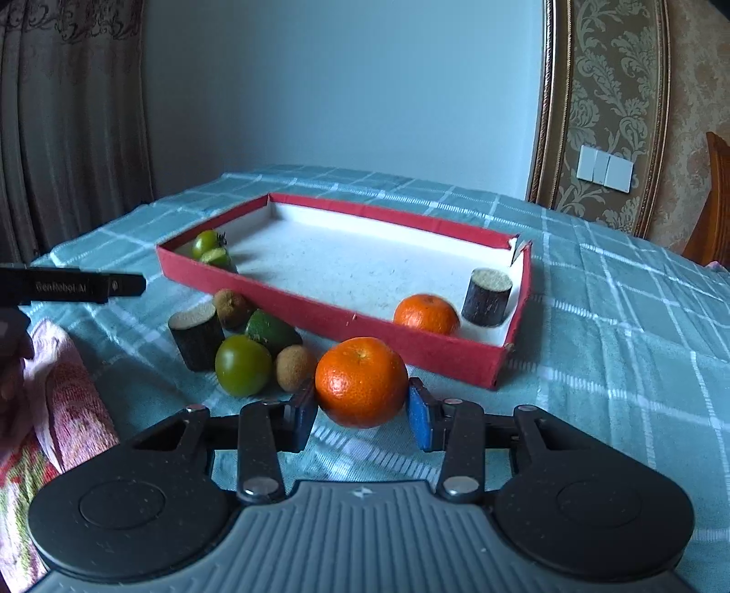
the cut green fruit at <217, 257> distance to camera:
26.6 centimetres
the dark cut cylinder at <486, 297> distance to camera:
23.6 centimetres
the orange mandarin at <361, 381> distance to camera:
12.2 centimetres
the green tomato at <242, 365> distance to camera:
17.5 centimetres
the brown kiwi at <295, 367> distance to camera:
18.4 centimetres
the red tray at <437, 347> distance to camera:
19.5 centimetres
